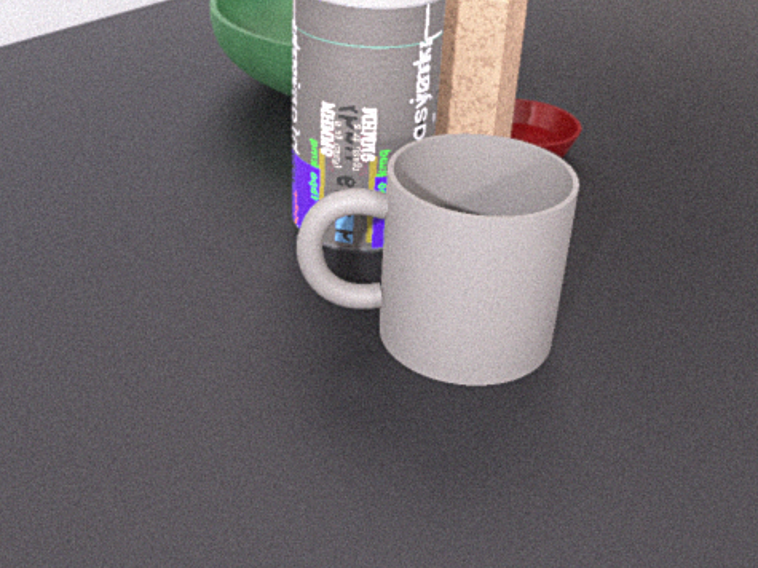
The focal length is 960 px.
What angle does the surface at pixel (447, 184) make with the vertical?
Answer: 0 deg
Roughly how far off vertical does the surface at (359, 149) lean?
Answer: 0 deg
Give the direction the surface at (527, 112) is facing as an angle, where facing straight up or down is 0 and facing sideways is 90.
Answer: 67 deg
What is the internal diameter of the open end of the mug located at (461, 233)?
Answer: 2.7 inches
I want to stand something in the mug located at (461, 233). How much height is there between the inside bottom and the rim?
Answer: 2.7 inches
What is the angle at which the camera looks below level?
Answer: 33 deg
